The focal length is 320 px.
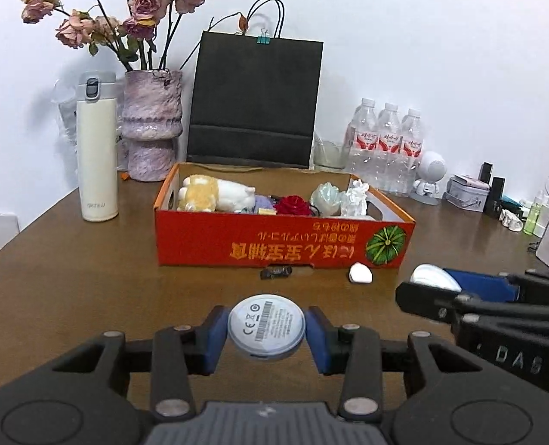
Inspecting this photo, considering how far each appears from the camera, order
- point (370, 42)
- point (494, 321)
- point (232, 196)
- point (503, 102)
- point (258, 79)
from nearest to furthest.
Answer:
point (494, 321)
point (232, 196)
point (258, 79)
point (370, 42)
point (503, 102)

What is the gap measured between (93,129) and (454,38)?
0.851m

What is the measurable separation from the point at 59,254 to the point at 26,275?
0.058 m

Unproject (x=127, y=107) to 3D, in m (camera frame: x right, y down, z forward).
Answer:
(-0.295, -0.236, 0.576)

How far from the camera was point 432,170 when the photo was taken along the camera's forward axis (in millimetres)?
724

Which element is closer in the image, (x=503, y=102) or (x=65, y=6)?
(x=65, y=6)

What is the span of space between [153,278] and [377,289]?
0.853 feet

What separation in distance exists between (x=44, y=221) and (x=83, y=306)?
0.830 ft

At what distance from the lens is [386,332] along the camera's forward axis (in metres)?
0.295

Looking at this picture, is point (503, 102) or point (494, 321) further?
point (503, 102)

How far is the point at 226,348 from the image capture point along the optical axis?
10.06 inches

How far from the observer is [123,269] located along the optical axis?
0.342m

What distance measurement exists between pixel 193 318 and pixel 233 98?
46.1 cm

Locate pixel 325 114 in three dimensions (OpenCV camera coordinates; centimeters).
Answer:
(12.0, -25.6, 72.8)

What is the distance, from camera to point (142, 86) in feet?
1.813

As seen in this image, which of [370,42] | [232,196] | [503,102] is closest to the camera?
[232,196]

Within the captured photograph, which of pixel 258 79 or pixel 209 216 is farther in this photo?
pixel 258 79

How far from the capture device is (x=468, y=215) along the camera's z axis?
719 mm

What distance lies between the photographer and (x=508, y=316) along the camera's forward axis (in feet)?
0.332

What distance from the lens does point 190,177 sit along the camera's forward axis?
0.500 metres

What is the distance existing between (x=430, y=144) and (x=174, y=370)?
0.859 m

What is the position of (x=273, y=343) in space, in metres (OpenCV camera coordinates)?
(0.000, 0.054, 0.136)

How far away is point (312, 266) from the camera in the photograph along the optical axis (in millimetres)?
397
